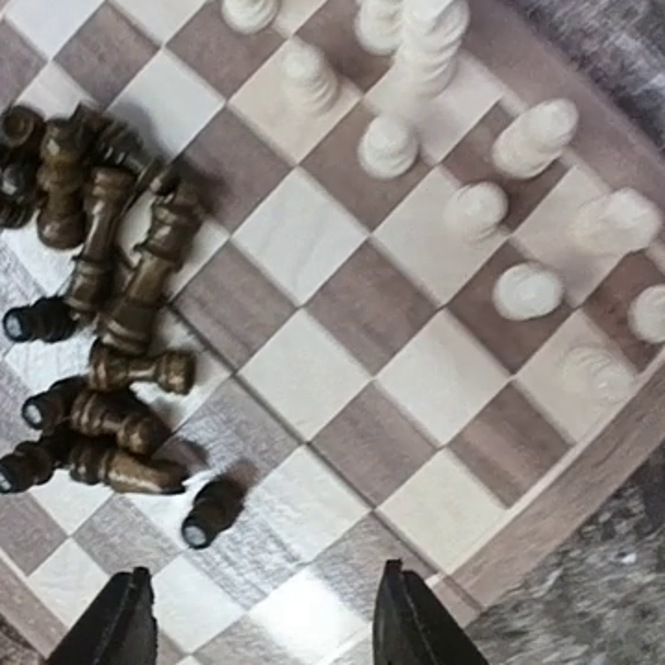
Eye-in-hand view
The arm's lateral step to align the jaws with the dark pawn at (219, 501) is 1.4 cm to the left.
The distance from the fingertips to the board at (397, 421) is 10.2 cm.
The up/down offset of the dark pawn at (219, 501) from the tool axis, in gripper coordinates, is 5.6 cm down.
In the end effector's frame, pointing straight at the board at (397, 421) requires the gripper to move down.
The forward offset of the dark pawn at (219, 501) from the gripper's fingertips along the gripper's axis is 7.8 cm.
